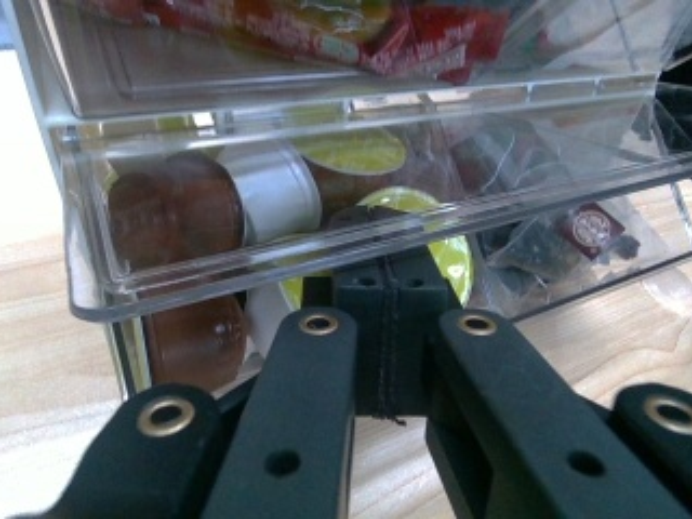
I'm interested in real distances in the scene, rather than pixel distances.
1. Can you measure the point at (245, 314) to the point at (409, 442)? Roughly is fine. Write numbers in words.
eleven centimetres
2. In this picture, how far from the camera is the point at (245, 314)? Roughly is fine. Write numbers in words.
seventeen centimetres
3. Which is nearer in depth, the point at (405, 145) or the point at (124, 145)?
the point at (124, 145)
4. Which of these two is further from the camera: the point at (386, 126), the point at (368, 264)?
the point at (386, 126)
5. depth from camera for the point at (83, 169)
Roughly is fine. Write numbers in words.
fourteen centimetres
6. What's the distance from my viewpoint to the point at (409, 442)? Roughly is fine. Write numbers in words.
twenty-two centimetres
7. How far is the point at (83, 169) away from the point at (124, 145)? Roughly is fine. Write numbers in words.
two centimetres
